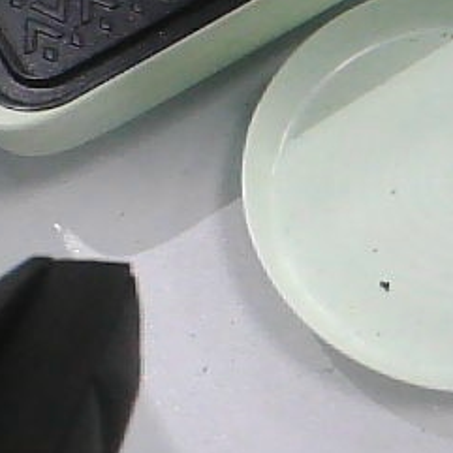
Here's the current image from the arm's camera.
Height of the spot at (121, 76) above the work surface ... 6 cm
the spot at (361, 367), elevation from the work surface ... 0 cm
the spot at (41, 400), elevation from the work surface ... 27 cm
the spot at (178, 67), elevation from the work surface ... 5 cm
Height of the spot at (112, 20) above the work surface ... 6 cm
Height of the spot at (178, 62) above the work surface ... 5 cm
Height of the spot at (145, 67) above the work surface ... 6 cm
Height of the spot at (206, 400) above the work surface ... 0 cm
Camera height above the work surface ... 35 cm
